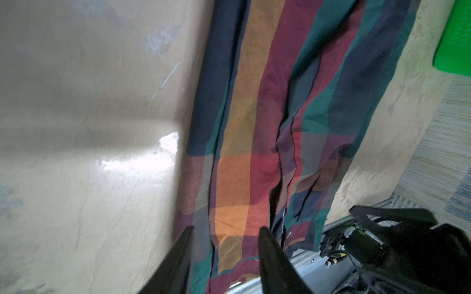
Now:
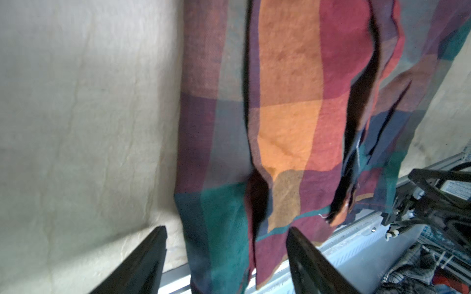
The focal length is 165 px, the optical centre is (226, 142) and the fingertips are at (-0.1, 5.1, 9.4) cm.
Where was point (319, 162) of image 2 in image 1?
[251, 231]
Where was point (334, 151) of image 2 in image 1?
[260, 226]
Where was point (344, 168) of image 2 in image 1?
[271, 231]
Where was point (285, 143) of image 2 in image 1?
[230, 223]
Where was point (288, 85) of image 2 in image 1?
[232, 197]
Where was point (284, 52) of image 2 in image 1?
[230, 182]
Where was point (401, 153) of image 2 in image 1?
[325, 210]
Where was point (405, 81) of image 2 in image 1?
[317, 174]
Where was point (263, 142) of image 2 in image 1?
[218, 223]
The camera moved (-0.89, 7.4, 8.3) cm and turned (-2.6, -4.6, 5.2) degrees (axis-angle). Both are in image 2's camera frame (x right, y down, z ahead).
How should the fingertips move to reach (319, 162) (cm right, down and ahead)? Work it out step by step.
In image 1: (251, 231)
Lens distortion: small, but non-square pixels can throw off triangulation
Depth by eye ≈ 11.6 cm
Right of the camera = (x - centre x) × depth / focal length = (319 - 226) × 11.6 / 165 = 6.5 cm
Down from the camera = (y - centre y) × depth / focal length = (162 - 142) × 11.6 / 165 = 1.4 cm
From the fingertips = (right, down, depth) - fingertips = (6.5, 1.4, 11.6) - (-0.1, 5.1, 9.4) = (6.6, -3.7, 2.2) cm
Between the fingers? no
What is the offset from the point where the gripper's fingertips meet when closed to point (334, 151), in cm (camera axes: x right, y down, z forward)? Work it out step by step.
In image 1: (260, 226)
Lens distortion: small, but non-square pixels can throw off triangulation
Depth by eye ≈ 11.6 cm
Right of the camera = (x - centre x) × depth / focal length = (334 - 226) × 11.6 / 165 = 7.6 cm
Down from the camera = (y - centre y) × depth / focal length = (151 - 142) × 11.6 / 165 = 0.6 cm
From the fingertips = (right, down, depth) - fingertips = (7.6, 0.6, 11.6) - (-0.1, 5.1, 9.4) = (7.7, -4.5, 2.2) cm
Between the fingers? no
